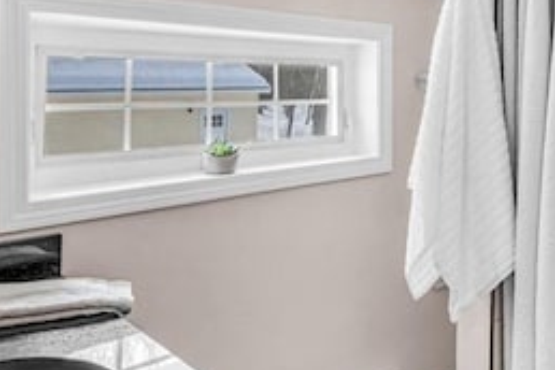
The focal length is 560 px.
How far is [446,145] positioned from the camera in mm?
1291

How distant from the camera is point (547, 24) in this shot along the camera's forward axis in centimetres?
117

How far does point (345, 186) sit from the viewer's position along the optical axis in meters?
2.03

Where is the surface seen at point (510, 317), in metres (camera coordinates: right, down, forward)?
(0.59, 0.33, 1.37)

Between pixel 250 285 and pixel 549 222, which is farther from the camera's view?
pixel 250 285

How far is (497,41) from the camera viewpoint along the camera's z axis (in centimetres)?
129

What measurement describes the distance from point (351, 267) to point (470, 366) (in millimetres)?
670

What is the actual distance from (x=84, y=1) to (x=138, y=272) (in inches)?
27.7

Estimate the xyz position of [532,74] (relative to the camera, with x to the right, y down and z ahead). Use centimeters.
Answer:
(59, -25, 119)

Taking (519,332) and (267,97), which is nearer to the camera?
(519,332)

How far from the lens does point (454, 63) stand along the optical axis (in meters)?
1.27

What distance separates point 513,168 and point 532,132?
118 mm

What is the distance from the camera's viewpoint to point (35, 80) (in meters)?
1.60

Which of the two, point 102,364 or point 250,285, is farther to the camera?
point 250,285

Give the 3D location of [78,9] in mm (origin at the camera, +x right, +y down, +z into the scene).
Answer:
(-459, -433, 1450)

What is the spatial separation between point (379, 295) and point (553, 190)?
110cm

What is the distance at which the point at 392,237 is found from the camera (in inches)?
86.3

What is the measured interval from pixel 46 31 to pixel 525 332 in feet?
4.65

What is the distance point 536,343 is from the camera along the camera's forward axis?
1.24 meters

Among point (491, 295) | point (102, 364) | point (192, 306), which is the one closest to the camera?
point (102, 364)

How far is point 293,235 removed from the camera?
193 centimetres

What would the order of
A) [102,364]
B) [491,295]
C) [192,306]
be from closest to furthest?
[102,364] < [491,295] < [192,306]

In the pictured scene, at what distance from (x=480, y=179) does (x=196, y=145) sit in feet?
3.11
